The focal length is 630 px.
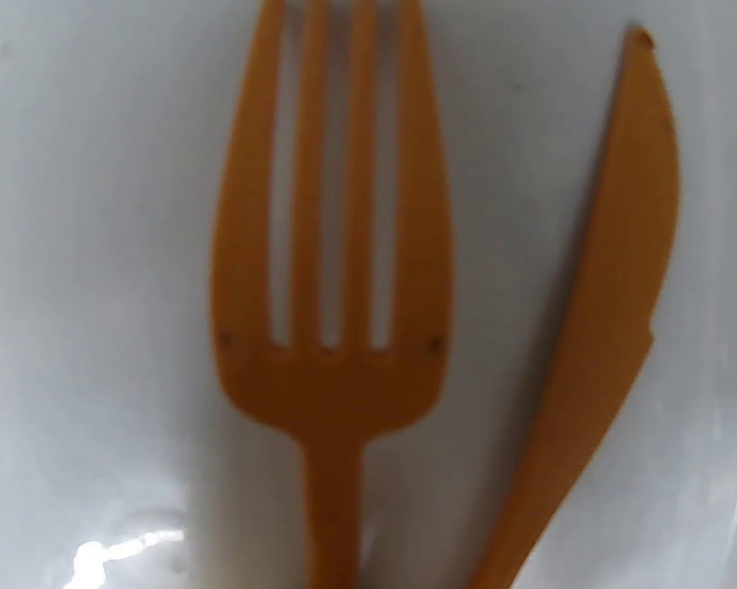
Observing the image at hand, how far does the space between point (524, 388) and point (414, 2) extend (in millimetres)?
48

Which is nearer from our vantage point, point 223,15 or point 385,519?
point 223,15

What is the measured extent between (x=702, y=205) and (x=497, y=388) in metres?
0.036

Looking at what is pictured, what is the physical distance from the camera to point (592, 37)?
6.4 cm

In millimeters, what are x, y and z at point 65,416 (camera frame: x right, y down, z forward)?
(-41, 17, 78)

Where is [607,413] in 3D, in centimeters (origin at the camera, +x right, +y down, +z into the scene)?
(3.1, 1.6, 7.7)

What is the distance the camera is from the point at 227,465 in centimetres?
8.1

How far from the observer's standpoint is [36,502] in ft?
0.273

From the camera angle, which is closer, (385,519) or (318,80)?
(318,80)

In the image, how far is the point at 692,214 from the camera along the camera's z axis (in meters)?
0.071

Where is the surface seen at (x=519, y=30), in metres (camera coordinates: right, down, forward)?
(0.017, -0.029, 0.064)

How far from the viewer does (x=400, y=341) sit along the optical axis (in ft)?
0.236

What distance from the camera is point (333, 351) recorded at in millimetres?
72

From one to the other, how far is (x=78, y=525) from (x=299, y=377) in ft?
0.153

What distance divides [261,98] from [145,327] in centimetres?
3.1

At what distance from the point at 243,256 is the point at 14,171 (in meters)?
0.032

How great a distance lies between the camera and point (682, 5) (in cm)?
6.2

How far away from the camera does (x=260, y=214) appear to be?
0.222 feet

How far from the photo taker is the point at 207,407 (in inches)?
3.06

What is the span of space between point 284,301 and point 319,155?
1.7 centimetres

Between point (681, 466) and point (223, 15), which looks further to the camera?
point (681, 466)
